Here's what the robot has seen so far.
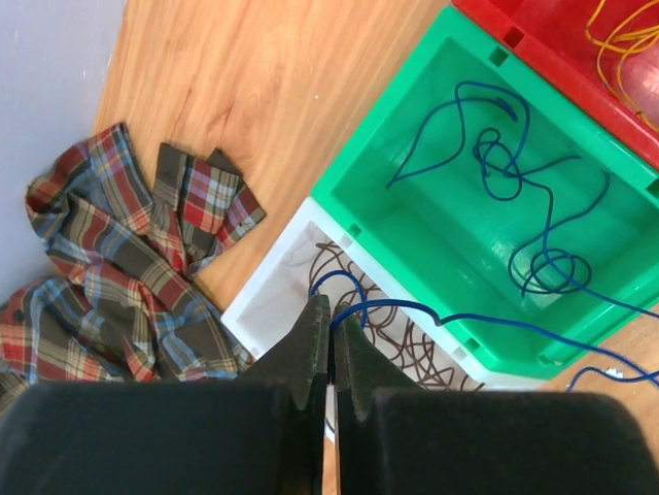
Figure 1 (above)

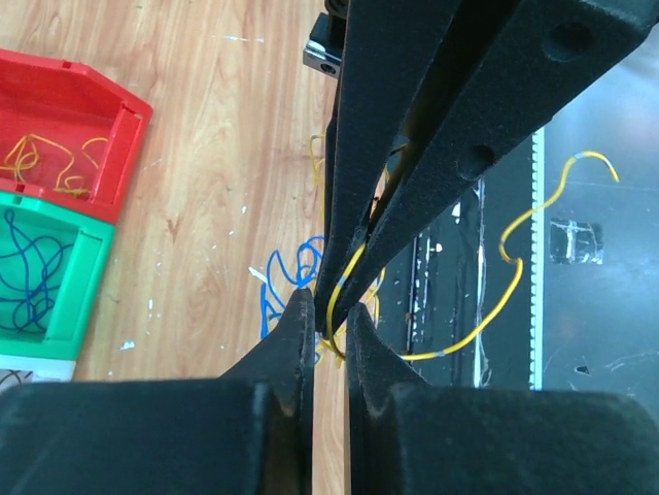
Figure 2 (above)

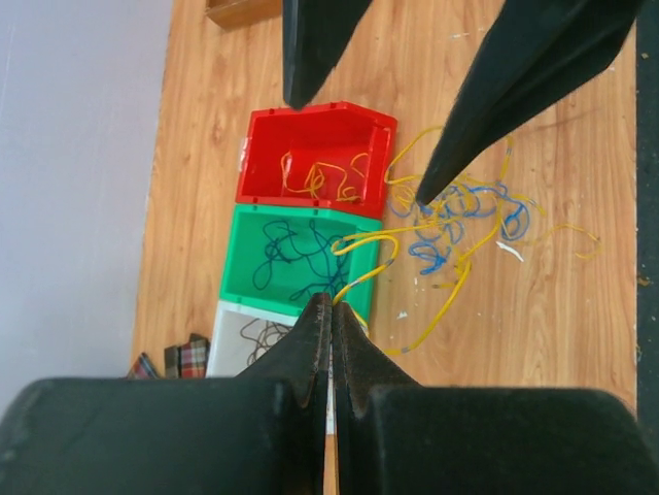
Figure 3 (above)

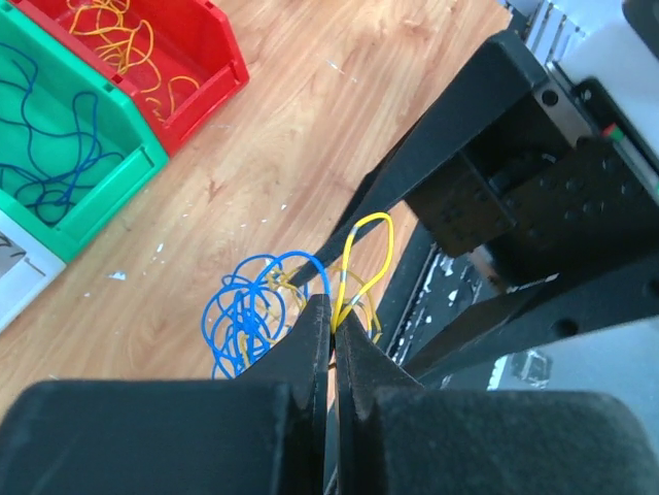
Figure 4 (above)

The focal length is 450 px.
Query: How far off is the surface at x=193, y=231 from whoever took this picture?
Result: Looks like 416 millimeters.
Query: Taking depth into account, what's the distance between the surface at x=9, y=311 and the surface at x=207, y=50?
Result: That's roughly 283 millimeters.
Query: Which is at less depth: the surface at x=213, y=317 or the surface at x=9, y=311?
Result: Looks like the surface at x=9, y=311.
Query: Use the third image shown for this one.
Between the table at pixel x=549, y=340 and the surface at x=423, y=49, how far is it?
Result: It comes to 364 millimeters.
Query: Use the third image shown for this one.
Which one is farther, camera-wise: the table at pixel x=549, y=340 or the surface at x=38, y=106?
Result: It's the surface at x=38, y=106.
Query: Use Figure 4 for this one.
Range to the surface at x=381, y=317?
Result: Roughly 469 millimeters.
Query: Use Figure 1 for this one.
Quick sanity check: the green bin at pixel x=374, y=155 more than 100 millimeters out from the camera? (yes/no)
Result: yes
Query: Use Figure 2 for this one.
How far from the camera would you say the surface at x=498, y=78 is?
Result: Around 87 millimeters.
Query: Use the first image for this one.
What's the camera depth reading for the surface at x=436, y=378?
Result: It's roughly 331 millimeters from the lens.
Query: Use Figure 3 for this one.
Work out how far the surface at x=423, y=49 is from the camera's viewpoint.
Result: It's 540 millimeters away.
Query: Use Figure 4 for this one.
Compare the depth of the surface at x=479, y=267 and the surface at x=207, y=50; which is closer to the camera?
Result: The surface at x=479, y=267, by the look of it.
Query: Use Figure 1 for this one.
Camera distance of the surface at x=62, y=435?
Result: About 31 millimeters.
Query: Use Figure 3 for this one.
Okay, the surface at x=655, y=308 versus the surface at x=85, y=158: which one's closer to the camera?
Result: That would be the surface at x=655, y=308.
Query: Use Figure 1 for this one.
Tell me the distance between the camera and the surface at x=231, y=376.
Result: Somewhere near 416 millimeters.
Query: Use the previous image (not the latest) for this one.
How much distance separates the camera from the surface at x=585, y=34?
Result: Somewhere near 119 millimeters.
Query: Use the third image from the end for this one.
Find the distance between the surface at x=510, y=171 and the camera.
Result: The surface at x=510, y=171 sits about 464 millimeters away.
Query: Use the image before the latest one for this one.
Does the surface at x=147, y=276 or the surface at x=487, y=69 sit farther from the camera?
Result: Farther: the surface at x=147, y=276
